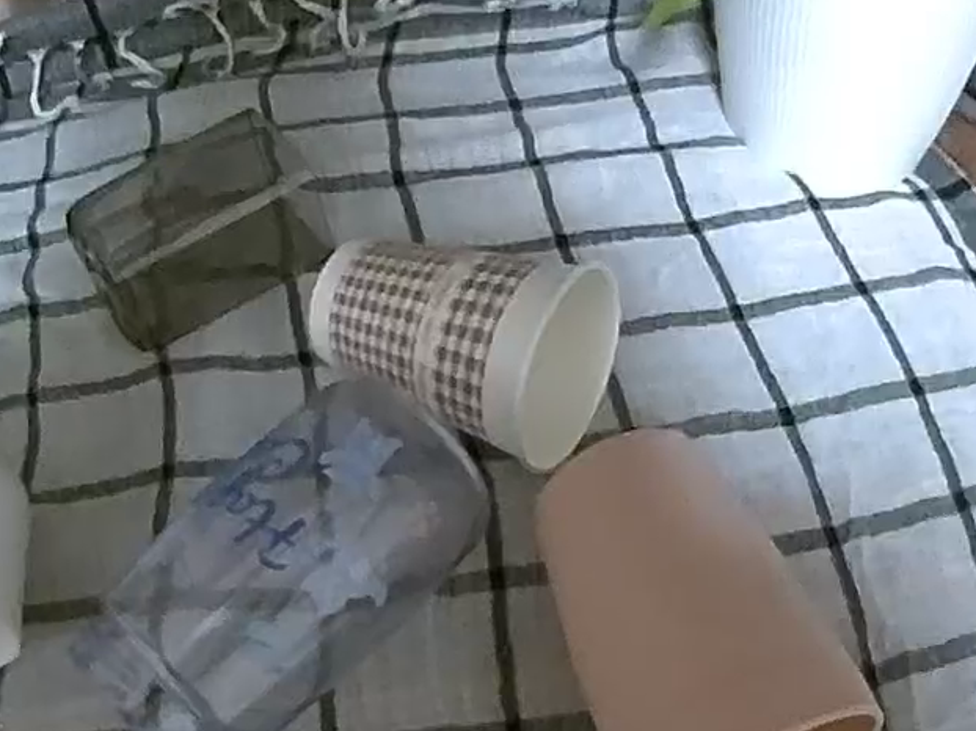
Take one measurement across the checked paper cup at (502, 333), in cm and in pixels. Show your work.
Actual span ≈ 10.8 cm
Endpoints: (340, 248), (605, 388)
Span in pixels = sqrt((605 - 340)^2 + (388 - 248)^2) = 300 px
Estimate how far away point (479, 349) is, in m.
0.300
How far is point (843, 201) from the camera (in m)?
0.400
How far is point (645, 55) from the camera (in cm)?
46.9
